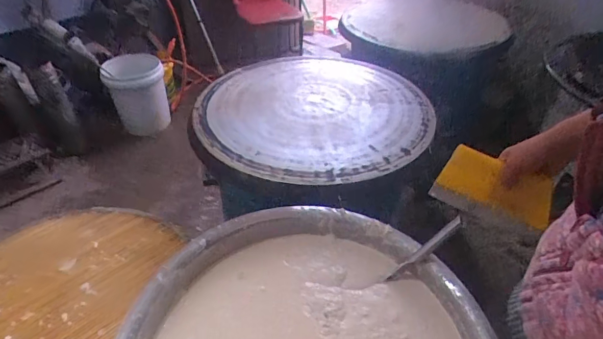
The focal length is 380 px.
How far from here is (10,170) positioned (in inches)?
72.14

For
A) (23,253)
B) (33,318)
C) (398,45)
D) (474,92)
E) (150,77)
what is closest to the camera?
(33,318)

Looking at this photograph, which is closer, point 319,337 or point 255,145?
point 319,337

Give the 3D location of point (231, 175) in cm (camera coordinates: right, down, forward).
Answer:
(-15.5, 1.3, 83.4)

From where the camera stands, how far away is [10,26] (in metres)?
2.137

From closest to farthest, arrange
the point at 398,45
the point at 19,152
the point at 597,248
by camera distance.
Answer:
the point at 597,248 → the point at 398,45 → the point at 19,152

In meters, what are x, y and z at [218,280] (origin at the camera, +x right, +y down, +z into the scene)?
(-0.149, 0.199, 0.678)

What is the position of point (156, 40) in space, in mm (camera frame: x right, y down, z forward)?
(-999, -890, 2610)

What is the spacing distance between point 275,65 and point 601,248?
1.082 metres

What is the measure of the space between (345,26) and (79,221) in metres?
1.122

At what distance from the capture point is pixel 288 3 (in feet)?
8.895

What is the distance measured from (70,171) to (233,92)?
4.309 feet

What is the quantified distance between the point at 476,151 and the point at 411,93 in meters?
0.465

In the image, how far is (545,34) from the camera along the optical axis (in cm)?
154.0

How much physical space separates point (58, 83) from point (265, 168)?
5.601 ft

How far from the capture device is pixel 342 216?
2.472 feet

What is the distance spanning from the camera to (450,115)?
153.1cm

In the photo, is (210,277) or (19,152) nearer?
(210,277)

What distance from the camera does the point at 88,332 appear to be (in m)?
0.729

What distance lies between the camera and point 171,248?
888 millimetres

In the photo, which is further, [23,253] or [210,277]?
[23,253]

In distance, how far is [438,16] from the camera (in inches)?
53.01

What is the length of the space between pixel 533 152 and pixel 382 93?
21.48 inches
